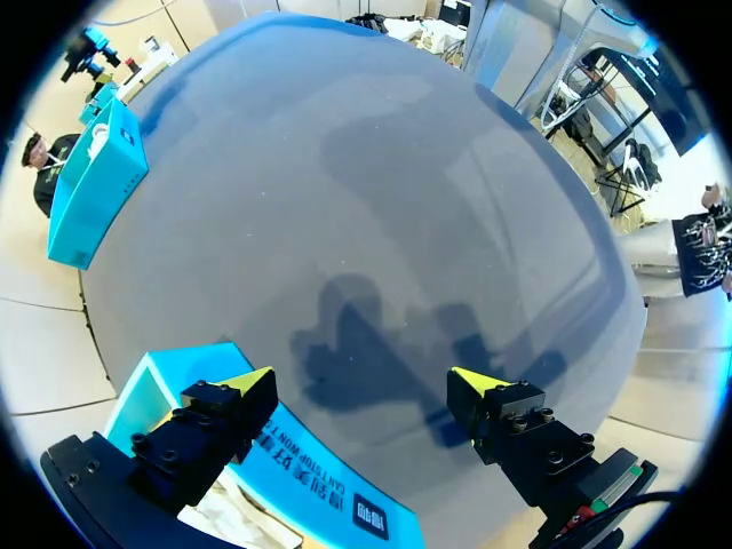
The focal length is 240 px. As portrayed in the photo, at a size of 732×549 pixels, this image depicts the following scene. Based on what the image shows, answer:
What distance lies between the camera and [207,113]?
326mm

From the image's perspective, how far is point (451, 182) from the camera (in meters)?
0.297

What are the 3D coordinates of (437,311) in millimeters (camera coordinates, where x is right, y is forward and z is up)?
(86, 271, -37)

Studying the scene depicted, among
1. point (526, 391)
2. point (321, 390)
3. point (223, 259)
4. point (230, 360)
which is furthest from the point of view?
point (223, 259)

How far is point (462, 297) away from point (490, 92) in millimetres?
439

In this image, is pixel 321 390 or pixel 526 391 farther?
pixel 321 390

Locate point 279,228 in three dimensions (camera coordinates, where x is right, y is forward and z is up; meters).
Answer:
(-0.105, 0.286, 0.065)

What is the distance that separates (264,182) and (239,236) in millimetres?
83

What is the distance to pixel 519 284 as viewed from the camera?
0.908 feet

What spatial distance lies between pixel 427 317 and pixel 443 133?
27.8 centimetres

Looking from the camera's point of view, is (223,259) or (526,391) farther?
(223,259)

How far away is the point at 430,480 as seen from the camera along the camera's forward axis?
0.235 metres

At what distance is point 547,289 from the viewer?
0.276 meters

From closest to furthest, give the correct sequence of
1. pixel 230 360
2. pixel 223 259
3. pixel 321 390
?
pixel 230 360
pixel 321 390
pixel 223 259

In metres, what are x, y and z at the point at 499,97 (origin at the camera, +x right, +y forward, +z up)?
(0.280, 0.333, 0.376)

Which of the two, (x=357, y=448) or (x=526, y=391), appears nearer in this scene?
(x=526, y=391)

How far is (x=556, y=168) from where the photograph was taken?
0.310 meters

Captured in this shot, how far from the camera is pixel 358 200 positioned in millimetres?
291

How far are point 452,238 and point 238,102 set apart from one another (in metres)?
0.461

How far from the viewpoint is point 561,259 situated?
0.929 ft

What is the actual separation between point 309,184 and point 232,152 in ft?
0.521

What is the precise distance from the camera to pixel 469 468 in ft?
0.778

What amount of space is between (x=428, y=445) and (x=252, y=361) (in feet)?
0.797
